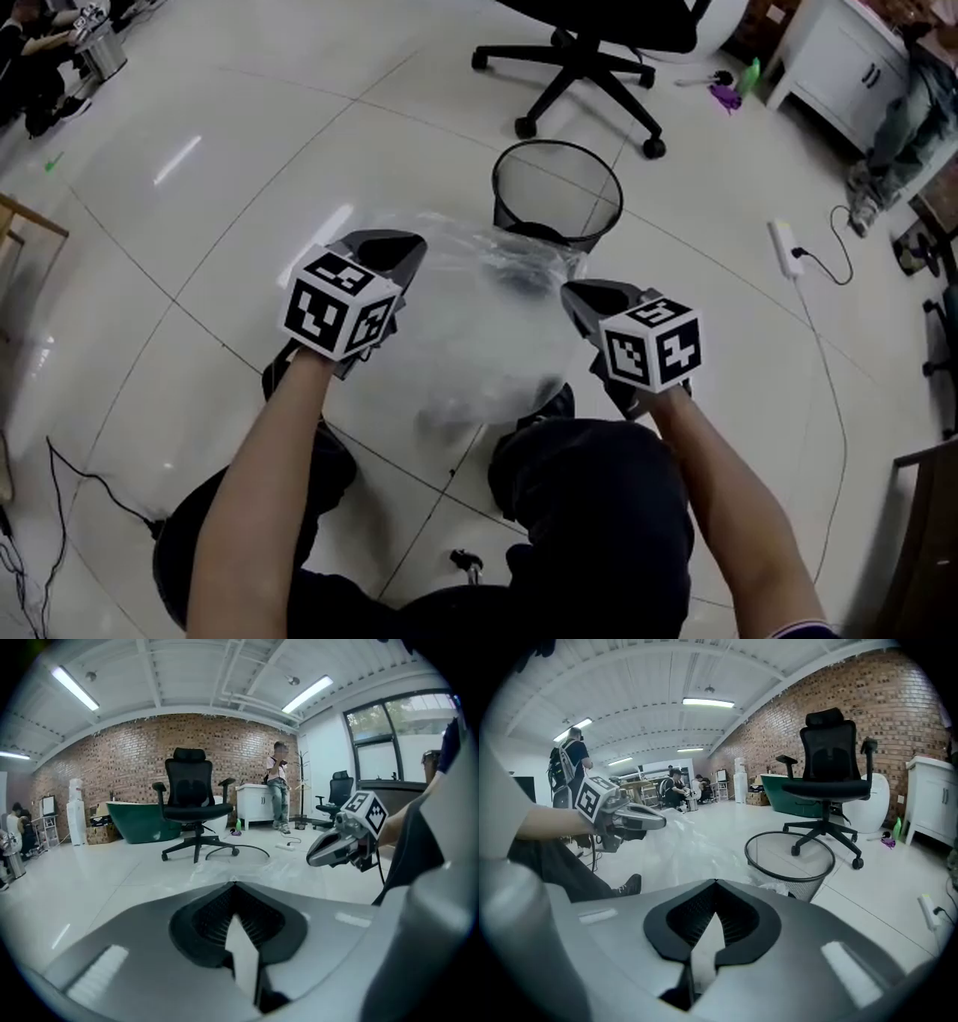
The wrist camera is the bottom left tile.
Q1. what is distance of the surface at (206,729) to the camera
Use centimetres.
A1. 180.7

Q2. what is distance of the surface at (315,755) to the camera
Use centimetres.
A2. 210.2

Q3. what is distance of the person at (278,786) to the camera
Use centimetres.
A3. 171.8

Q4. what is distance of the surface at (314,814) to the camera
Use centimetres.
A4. 239.7

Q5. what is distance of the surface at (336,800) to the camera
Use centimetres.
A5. 171.0

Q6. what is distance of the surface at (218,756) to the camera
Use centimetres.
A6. 200.2

